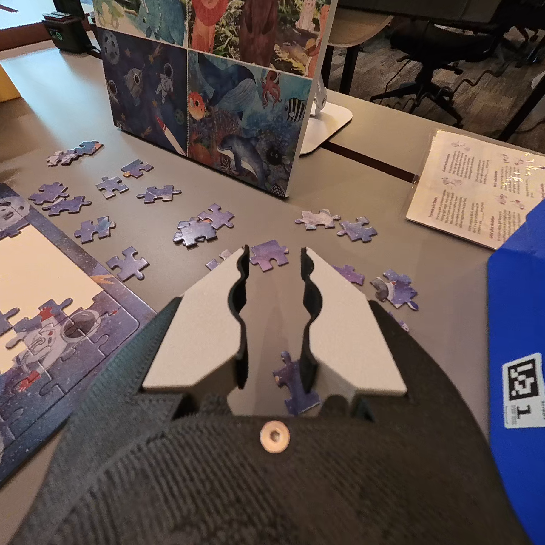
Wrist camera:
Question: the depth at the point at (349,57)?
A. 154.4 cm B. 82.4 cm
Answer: A

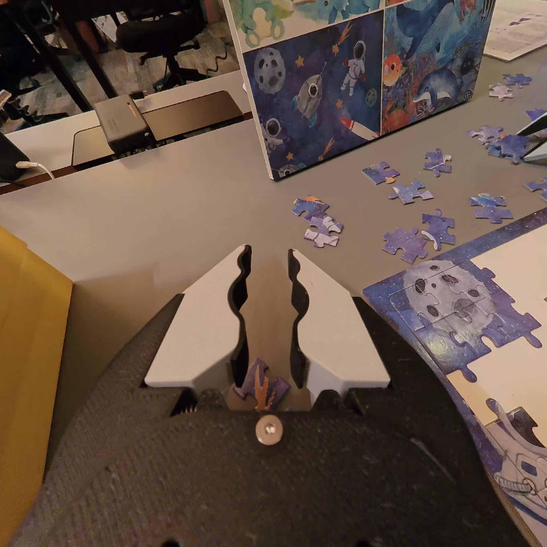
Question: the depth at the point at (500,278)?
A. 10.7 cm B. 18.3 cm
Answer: B

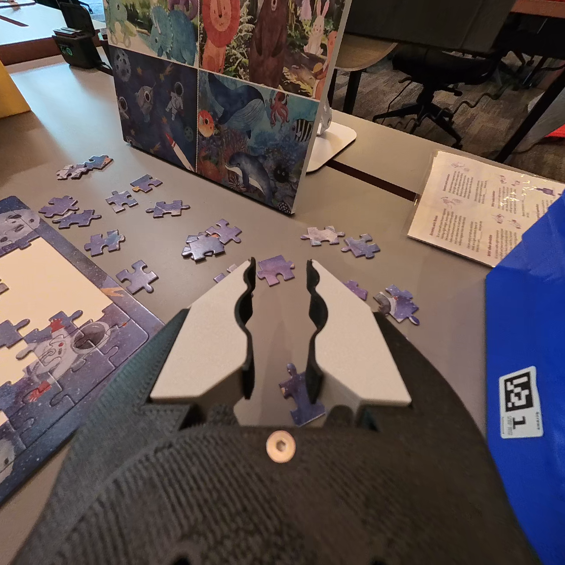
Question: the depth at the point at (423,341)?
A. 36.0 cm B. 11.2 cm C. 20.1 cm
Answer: C

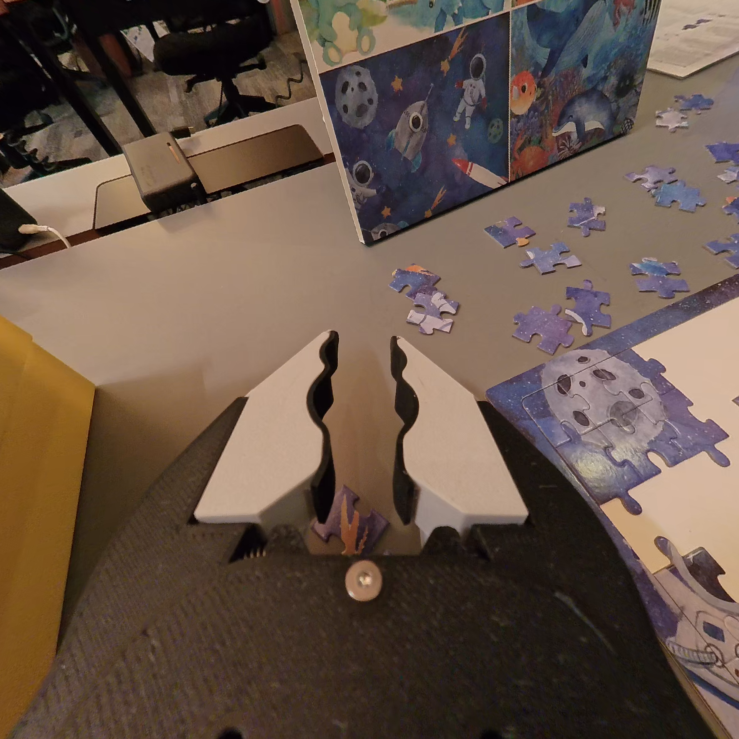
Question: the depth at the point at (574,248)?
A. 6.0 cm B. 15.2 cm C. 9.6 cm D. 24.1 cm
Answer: D

